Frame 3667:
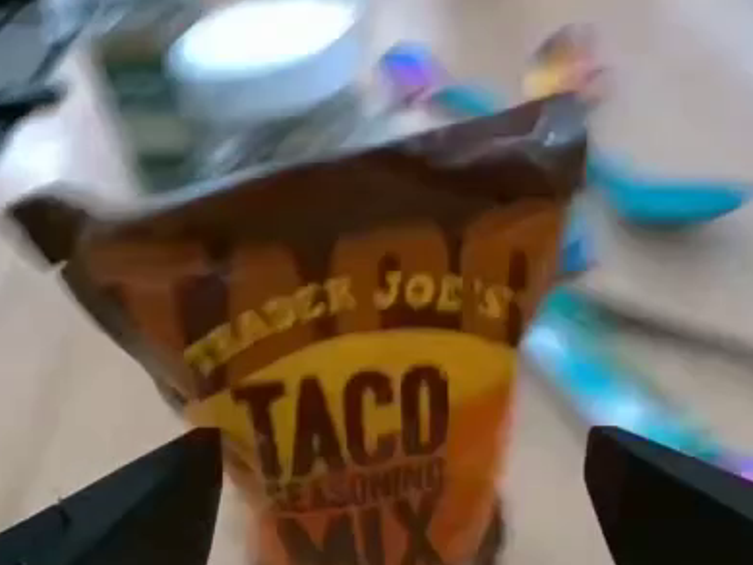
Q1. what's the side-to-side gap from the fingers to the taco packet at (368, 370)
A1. 0.7 centimetres to the left

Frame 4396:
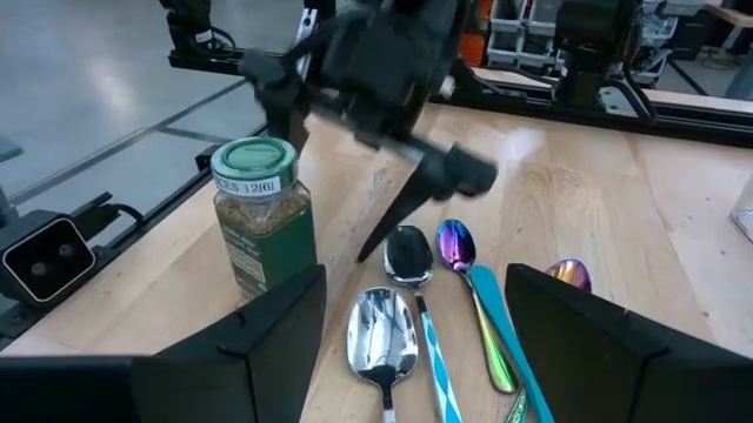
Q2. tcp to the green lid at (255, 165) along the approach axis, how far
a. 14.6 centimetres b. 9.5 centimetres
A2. b

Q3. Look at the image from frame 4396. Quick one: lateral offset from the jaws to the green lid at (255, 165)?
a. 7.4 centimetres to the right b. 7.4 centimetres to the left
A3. b

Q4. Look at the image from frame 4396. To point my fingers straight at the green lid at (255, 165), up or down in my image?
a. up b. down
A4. a

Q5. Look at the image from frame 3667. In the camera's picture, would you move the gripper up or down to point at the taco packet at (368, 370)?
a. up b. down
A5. a

